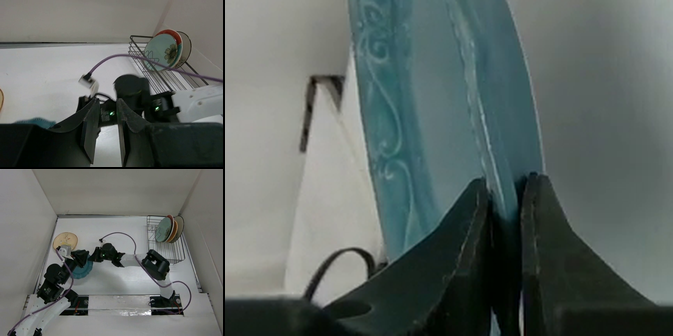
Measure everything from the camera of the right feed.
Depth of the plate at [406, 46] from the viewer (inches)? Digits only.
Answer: 7.8
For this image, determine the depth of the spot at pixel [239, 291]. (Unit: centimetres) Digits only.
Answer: 73.9
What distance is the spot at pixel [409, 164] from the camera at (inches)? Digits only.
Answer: 8.2
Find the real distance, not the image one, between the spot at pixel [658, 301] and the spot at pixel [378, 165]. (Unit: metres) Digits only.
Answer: 0.110
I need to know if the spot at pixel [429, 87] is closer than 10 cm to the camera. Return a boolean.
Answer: false
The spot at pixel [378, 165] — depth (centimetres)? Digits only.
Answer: 21.7
